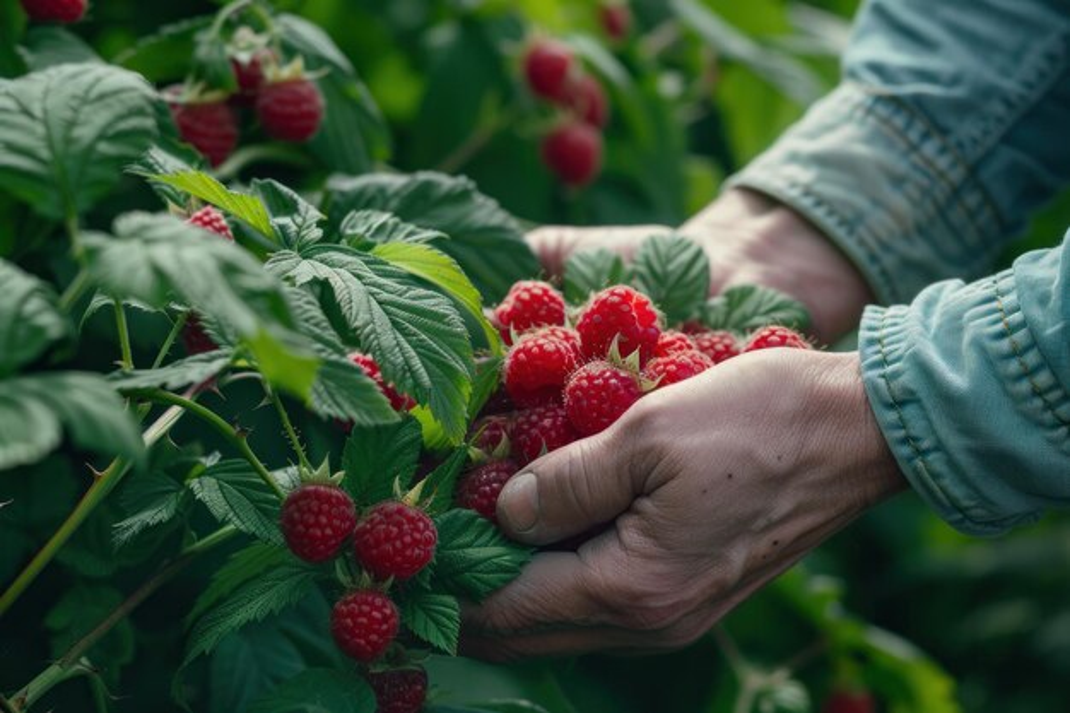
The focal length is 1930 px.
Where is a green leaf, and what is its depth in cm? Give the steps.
Location: (448, 216)
Endpoints: (334, 178), (539, 267)
Apparent span = √((539 − 334)² + (267 − 178)²) = 223 px
Actual span ≈ 6.7 cm
Distance from the camera = focal length × actual span / apparent span = 1930 × 6.7 / 223 = 58.0 cm
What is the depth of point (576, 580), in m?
0.52
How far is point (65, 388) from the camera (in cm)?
39.7
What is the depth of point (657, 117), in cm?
80.8
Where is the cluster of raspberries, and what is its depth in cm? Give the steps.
Location: (583, 373)
Endpoints: (474, 428), (788, 329)
Apparent span = √((788 − 474)² + (428 − 329)²) = 329 px
Actual span ≈ 9.0 cm
Distance from the camera = focal length × actual span / apparent span = 1930 × 9.0 / 329 = 52.8 cm
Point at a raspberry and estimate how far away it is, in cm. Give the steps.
Location: (619, 324)
Endpoints: (576, 324), (660, 329)
Apparent span = √((660 − 576)² + (329 − 324)²) = 84 px
Actual span ≈ 2.3 cm
Distance from the camera = focal length × actual span / apparent span = 1930 × 2.3 / 84 = 52.8 cm
